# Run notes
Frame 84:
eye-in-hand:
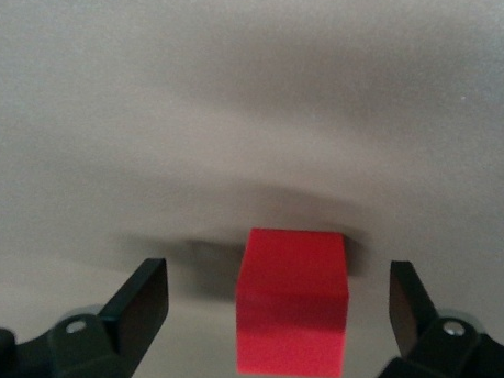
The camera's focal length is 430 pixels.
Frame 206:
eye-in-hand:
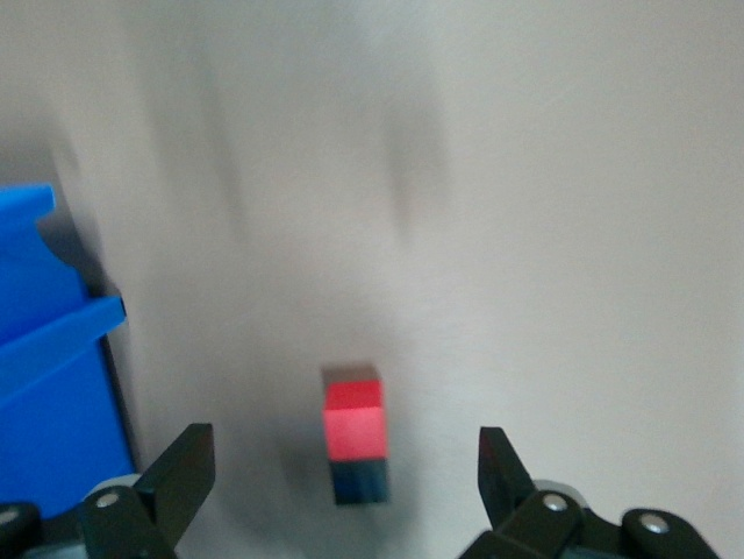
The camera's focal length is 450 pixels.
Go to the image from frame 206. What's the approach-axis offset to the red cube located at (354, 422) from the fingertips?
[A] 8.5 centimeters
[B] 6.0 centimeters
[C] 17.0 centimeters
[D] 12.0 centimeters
[A] 8.5 centimeters

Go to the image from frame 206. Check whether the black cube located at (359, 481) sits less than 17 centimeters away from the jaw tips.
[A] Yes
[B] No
[A] Yes

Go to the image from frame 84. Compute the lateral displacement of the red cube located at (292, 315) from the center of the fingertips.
right by 0.7 centimeters

